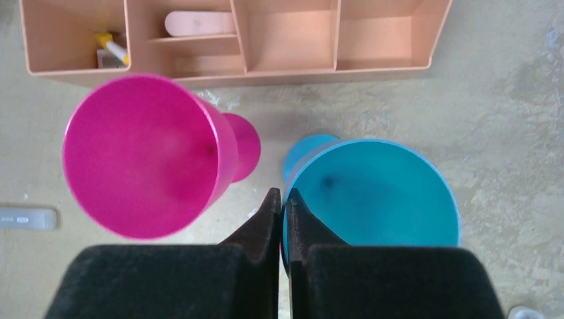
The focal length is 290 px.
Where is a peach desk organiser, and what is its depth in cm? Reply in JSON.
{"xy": [304, 41], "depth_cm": 27.0}
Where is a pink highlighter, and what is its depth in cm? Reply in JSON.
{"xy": [187, 23], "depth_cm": 24.8}
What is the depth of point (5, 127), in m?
0.320
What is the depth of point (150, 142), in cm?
20.7
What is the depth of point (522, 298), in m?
0.302
